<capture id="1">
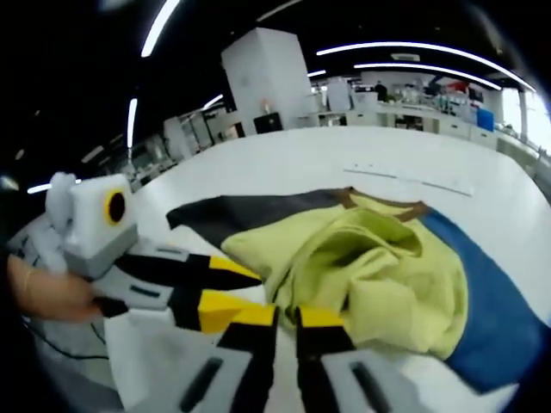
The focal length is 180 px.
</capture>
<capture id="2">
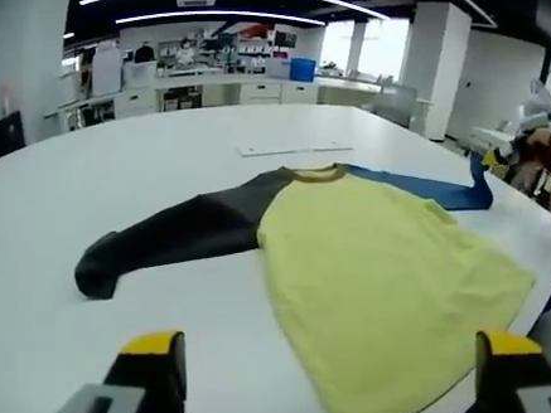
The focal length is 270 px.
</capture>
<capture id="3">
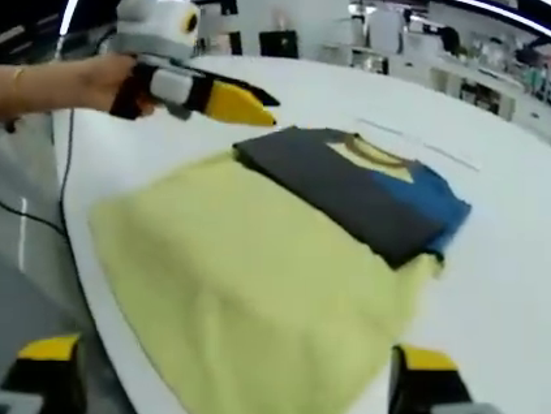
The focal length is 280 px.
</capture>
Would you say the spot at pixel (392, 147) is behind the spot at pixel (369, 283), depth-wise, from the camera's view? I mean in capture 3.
yes
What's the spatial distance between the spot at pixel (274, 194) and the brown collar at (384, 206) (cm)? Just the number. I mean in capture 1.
21.1
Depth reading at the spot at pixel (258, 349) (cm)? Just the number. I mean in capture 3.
18.4
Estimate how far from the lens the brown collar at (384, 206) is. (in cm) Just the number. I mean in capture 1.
23.5
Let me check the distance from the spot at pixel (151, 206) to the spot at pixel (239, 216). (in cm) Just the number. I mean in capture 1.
56.3
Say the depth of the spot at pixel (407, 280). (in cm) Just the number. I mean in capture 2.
27.3
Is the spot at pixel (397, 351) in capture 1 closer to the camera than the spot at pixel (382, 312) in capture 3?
yes
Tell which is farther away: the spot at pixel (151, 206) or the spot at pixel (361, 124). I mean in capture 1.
spot at pixel (361, 124)
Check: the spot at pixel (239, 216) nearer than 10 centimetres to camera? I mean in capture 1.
no
